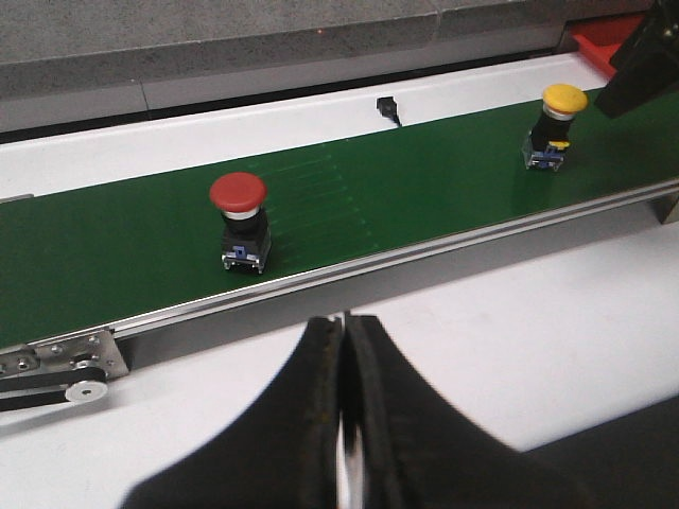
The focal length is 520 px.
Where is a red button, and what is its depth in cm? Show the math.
Location: (239, 191)
Edge pixels: (209, 192), (265, 192)
Size in the image = 265 − 209 = 56 px
Physical size ≈ 3.7 cm
Distance = focal length × physical size / size in the image = 520 × 3.7 / 56 = 34.4 cm
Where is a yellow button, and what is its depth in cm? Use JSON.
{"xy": [564, 98], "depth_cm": 43.3}
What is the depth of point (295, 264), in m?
0.409
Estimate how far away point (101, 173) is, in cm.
57.1
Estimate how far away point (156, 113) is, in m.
0.645
